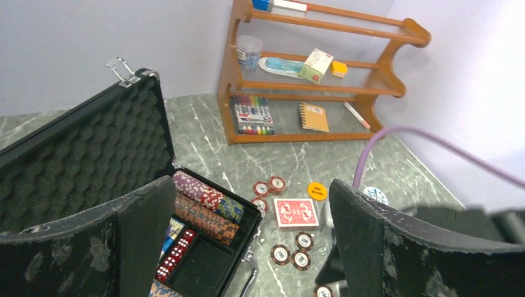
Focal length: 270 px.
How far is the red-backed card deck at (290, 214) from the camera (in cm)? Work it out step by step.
Real size ~ 8.9 cm
Edges: (276, 214), (316, 214)
Size in pixels = 316 - 276 = 40 px
Distance = focal length * real size / size in pixels = 270 * 8.9 / 40 = 60.1 cm
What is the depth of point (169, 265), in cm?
43.1
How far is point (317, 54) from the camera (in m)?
0.686
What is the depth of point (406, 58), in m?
0.850
